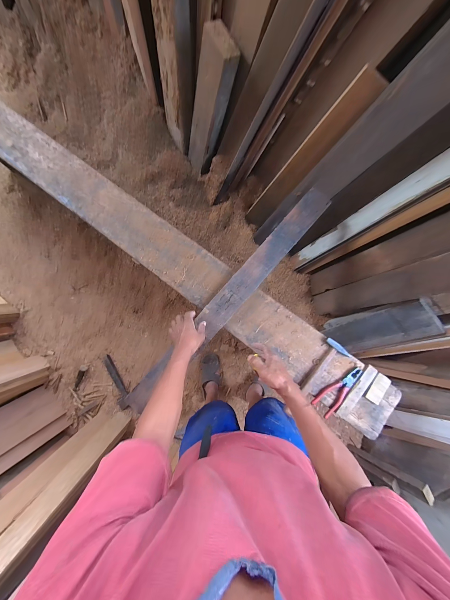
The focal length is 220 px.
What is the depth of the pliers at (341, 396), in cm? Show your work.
Edges: (362, 373), (323, 414)
Real size parallel to the image plane ≈ 18.4 cm
Apparent size = √((362 - 323)² + (414 - 373)²) = 57 px
Distance from the camera = focal length · real size / apparent size = 220 · 18.4 / 57 = 71.0 cm
